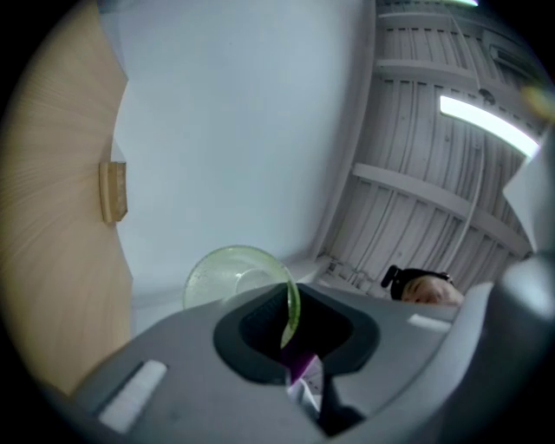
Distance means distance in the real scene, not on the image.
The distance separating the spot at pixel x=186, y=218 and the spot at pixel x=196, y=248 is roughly 8 inches.
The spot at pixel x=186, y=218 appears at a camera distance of 23 inches.
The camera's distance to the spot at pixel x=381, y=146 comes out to 47 inches.
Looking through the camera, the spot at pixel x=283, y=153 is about 31 inches away.
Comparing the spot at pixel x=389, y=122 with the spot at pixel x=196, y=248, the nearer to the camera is the spot at pixel x=196, y=248.
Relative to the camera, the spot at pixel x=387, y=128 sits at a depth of 43 inches.
